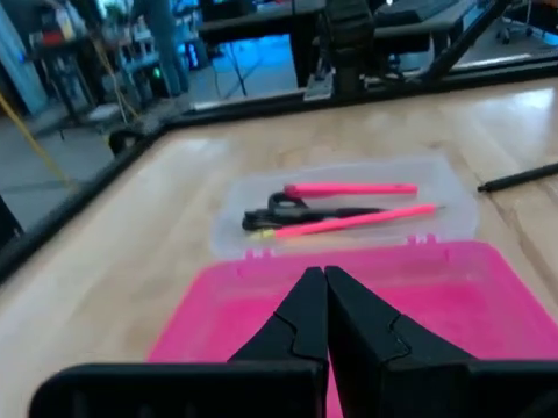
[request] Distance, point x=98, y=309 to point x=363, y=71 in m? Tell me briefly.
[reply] I'd say 0.570 metres.
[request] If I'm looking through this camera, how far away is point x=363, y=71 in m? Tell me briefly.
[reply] Around 0.673 metres.
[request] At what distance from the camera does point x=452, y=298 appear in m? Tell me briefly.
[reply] 0.258 metres from the camera.
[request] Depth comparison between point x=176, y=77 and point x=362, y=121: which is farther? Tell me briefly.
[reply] The farther one is point x=176, y=77.
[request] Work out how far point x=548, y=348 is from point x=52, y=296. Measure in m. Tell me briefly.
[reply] approx 0.391 metres
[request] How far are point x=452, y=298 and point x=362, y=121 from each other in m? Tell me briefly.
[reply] That's roughly 0.394 metres.
